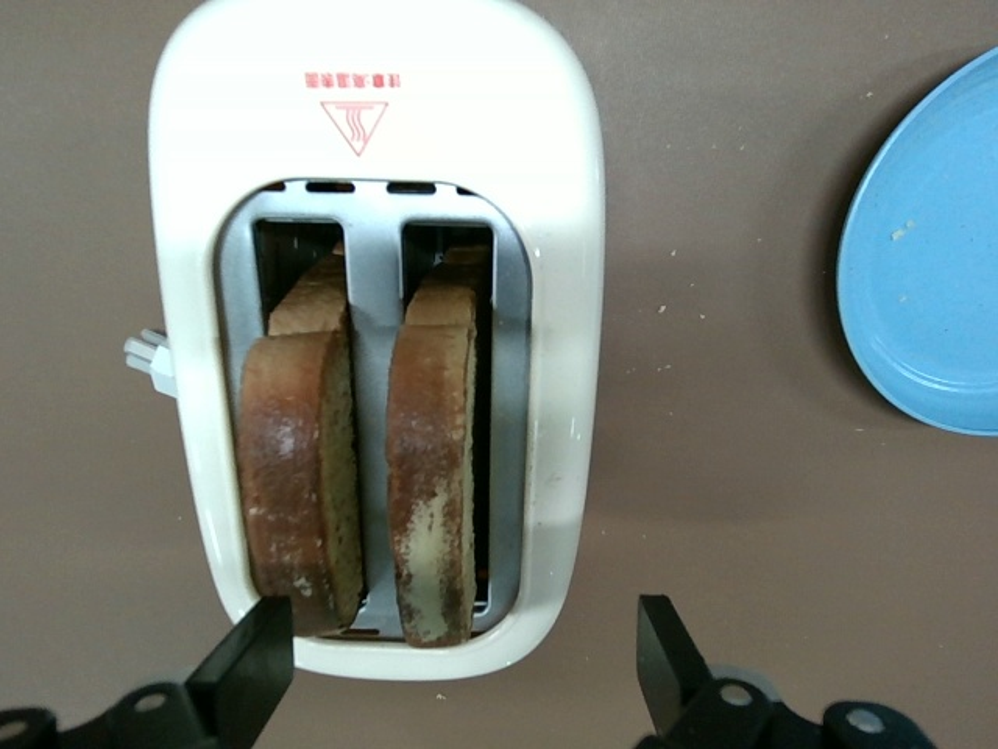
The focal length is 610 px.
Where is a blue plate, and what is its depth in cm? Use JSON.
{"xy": [920, 241], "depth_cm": 30.9}
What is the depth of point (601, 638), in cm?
40.5
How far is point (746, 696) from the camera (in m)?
0.103
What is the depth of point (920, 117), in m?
0.280
